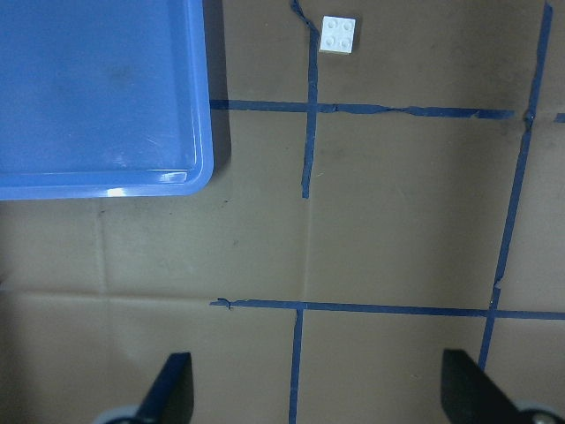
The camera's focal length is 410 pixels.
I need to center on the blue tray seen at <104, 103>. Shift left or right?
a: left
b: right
a
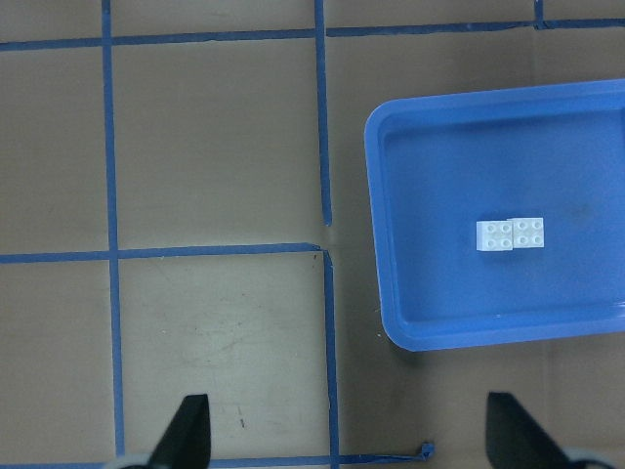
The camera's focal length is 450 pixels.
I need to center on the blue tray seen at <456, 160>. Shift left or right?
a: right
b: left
a
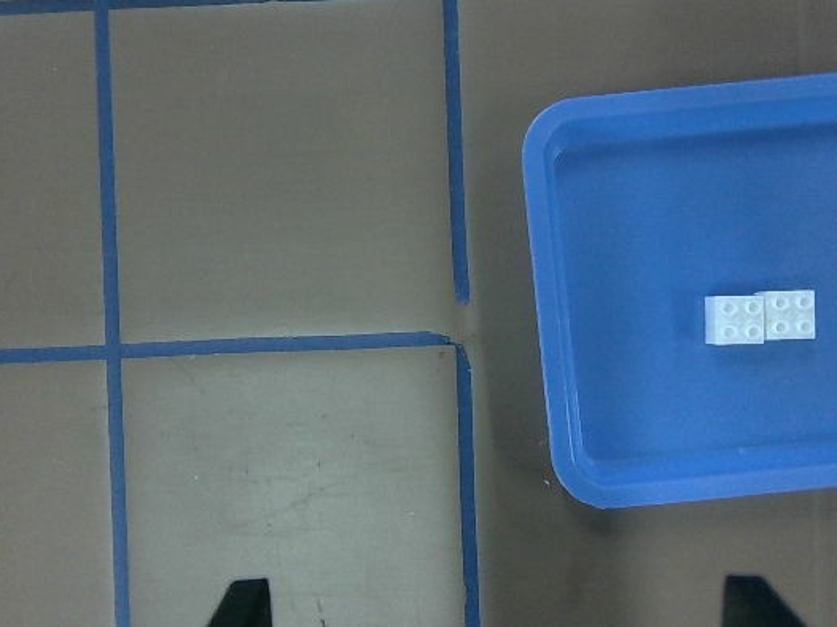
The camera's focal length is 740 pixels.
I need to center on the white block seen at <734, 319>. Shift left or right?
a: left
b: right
b
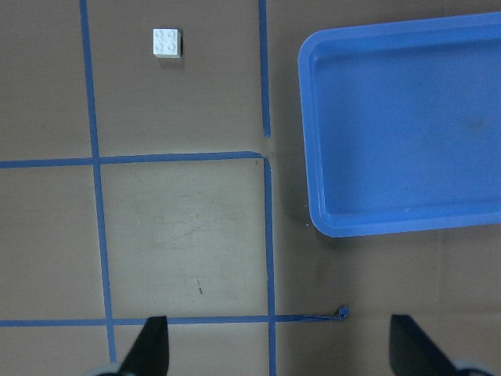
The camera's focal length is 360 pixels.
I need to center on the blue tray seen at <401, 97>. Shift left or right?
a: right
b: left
a
